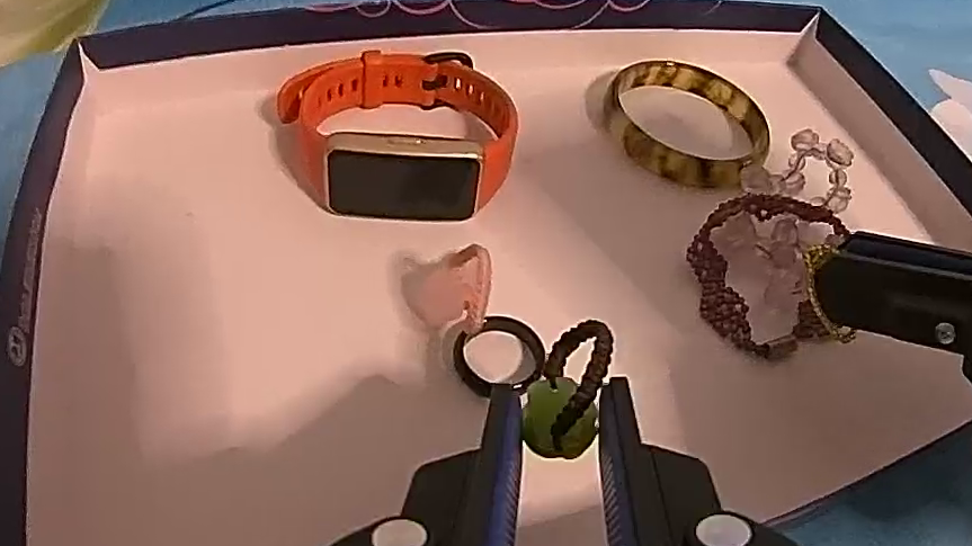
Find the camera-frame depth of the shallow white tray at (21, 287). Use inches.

It's 4.9 in away.

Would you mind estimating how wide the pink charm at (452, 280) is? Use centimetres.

I'd put it at 2.3 cm.

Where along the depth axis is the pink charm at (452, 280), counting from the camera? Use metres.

I'd estimate 0.171 m.

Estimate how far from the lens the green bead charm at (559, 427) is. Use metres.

0.124 m or so.

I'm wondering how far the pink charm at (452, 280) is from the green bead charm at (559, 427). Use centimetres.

Around 5.8 cm, point to point.

